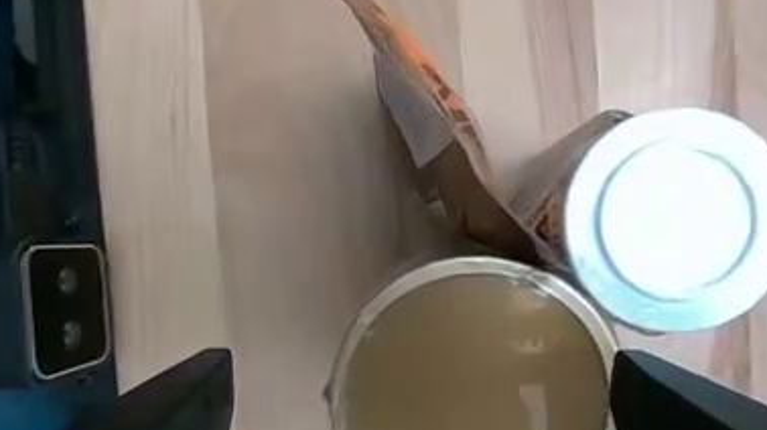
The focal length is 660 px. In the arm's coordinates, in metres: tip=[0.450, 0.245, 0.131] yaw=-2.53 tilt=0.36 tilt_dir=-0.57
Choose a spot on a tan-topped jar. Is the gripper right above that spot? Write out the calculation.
Tan-topped jar: pixel (469, 396)
Spot straight below the gripper: (429, 354)
Gap right in the image ≈ 0.008 m
Gap up in the image ≈ -0.008 m
Image right, in the arm's axes = (cos(yaw), sin(yaw)) = (cos(-2.53), sin(-2.53)) = (-0.819, -0.574)
Image up, in the arm's axes = (-sin(yaw), cos(yaw)) = (0.574, -0.819)
Move = gap right × image right + gap up × image up = 0.008 × (-0.819, -0.574) + (-0.008) × (0.574, -0.819) = (-0.011, 0.002) m
New position = tip + move = (0.450, 0.245) + (-0.011, 0.002) = (0.439, 0.247) m
Length of the move = √((-0.011)² + 0.002²) = 0.011 m
Lined up (within 0.02 m)? 0.011 < 0.02, so yes
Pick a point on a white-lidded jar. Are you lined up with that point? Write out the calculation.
White-lidded jar: pixel (678, 216)
Spot straight below the gripper: (429, 354)
Gap right in the image ≈ 0.048 m
Gap up in the image ≈ 0.027 m
Image right, in the arm's axes = (cos(yaw), sin(yaw)) = (cos(-2.53), sin(-2.53)) = (-0.819, -0.574)
Image up, in the arm's axes = (-sin(yaw), cos(yaw)) = (0.574, -0.819)
Move = gap right × image right + gap up × image up = 0.048 × (-0.819, -0.574) + 0.027 × (0.574, -0.819) = (-0.024, -0.050) m
New position = tip + move = (0.450, 0.245) + (-0.024, -0.050) = (0.426, 0.195) m
Length of the move = √((-0.024)² + (-0.050)²) = 0.055 m
Lined up (within 0.02 m)? 0.055 ≥ 0.02, so no
